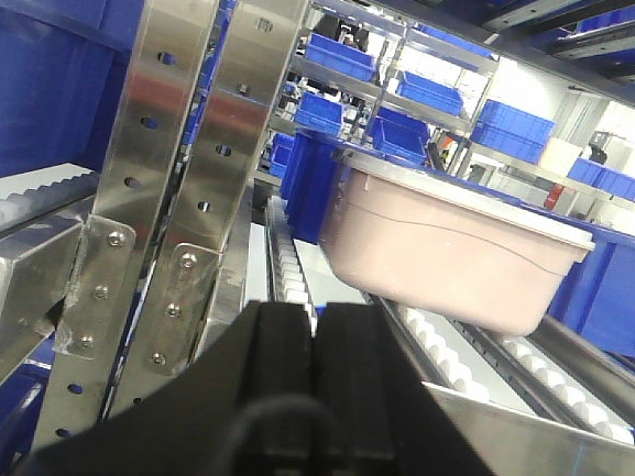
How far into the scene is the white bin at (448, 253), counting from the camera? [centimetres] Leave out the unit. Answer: 62
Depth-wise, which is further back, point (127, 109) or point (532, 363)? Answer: point (532, 363)
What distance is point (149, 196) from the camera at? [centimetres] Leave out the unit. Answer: 42
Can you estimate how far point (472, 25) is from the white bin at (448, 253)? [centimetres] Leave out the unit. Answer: 56
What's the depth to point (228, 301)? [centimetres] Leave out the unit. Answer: 39
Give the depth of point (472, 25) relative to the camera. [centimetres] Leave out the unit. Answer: 98
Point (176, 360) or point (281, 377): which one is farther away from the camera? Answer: point (176, 360)
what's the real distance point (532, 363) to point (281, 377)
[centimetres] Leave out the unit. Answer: 60
